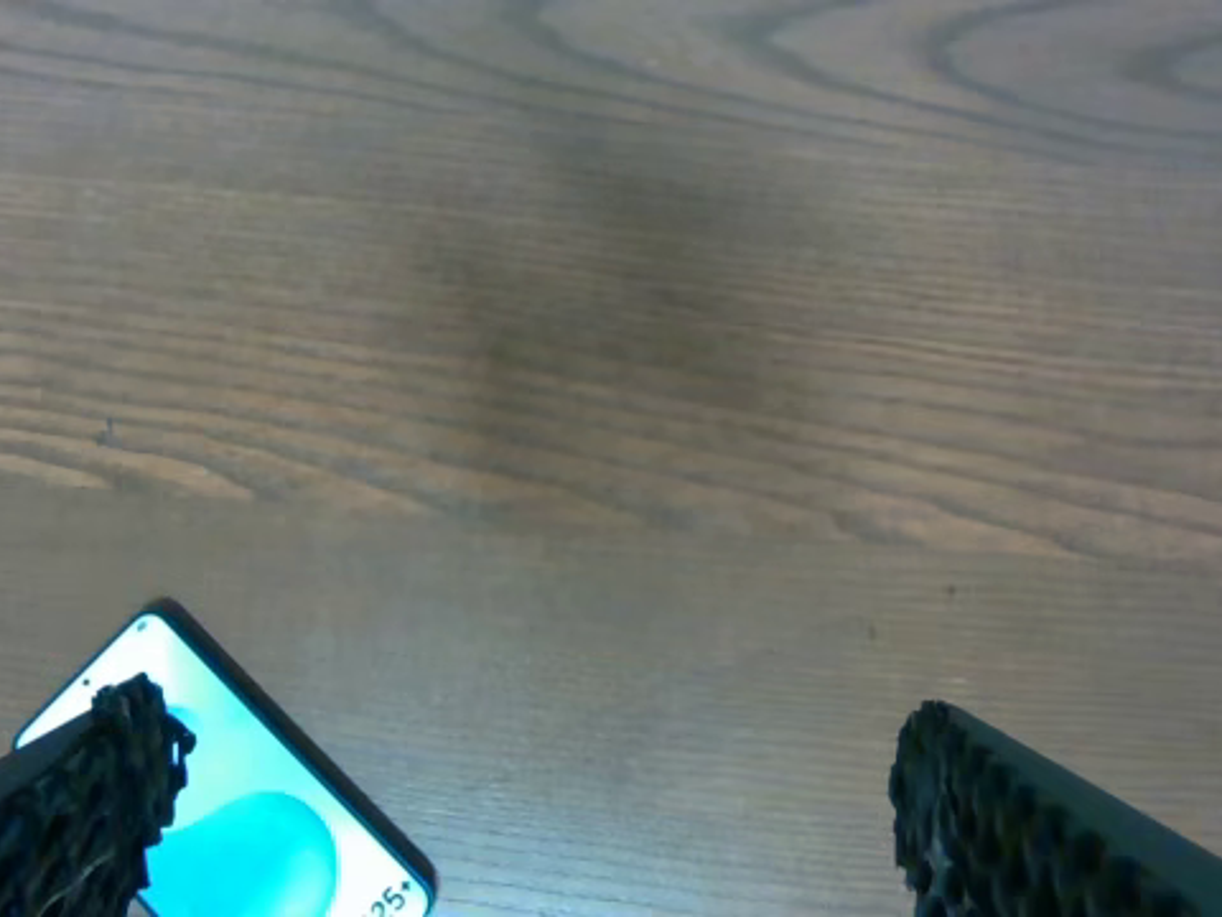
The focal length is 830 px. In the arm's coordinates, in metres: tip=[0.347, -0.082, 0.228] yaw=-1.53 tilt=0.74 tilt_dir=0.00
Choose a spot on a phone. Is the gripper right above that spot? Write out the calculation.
Phone: at (283, 849)
Spot straight below the gripper: (508, 713)
Offset right in the image ≈ -0.081 m
Offset up in the image ≈ -0.048 m
Image right, in the arm's axes = (cos(yaw), sin(yaw)) = (cos(-1.53), sin(-1.53)) = (0.041, -0.999)
Image up, in the arm's axes = (-sin(yaw), cos(yaw)) = (0.999, 0.041)
Move = offset right × image right + offset up × image up = -0.081 × (0.041, -0.999) + (-0.048) × (0.999, 0.041) = (-0.051, 0.079) m
New position = tip + move = (0.347, -0.082) + (-0.051, 0.079) = (0.296, -0.003) m
Distance to move = √((-0.051)² + 0.079²) = 0.094 m
Lined up (within 0.02 m)? 0.094 ≥ 0.02, so no
